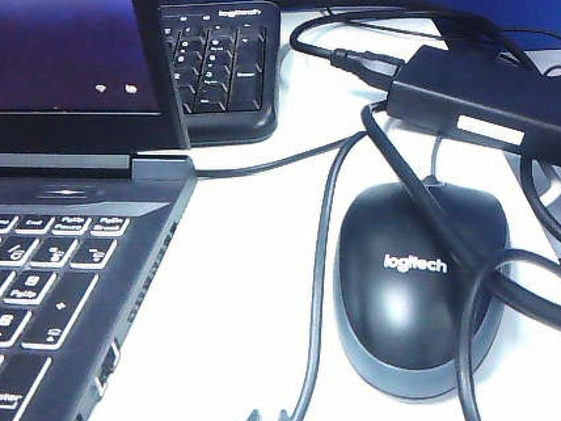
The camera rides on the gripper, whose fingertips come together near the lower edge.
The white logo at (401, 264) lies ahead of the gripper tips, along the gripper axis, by 92 millimeters.
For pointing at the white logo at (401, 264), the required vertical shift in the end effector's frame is down.
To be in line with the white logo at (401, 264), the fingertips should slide 33 millimeters to the right.
